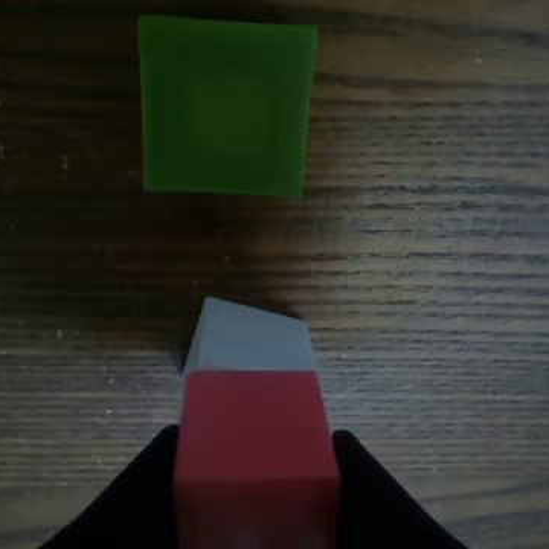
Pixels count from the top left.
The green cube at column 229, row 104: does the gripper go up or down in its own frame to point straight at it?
Up

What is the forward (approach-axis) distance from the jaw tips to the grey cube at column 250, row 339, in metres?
About 0.022 metres

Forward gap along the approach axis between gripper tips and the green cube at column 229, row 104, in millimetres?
About 7 millimetres

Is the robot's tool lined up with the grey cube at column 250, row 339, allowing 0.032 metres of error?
Yes

